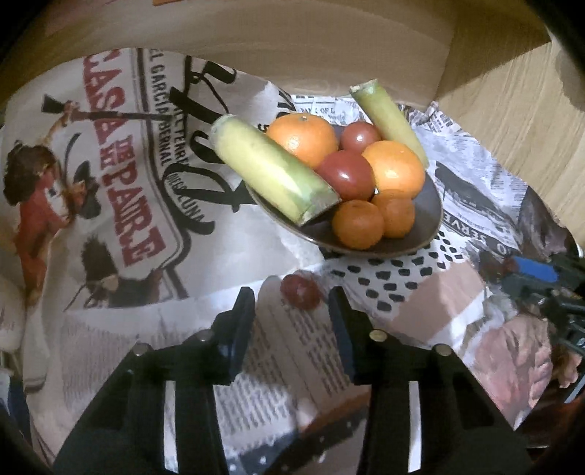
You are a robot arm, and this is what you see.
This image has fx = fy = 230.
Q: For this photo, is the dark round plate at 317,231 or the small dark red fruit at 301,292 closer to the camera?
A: small dark red fruit
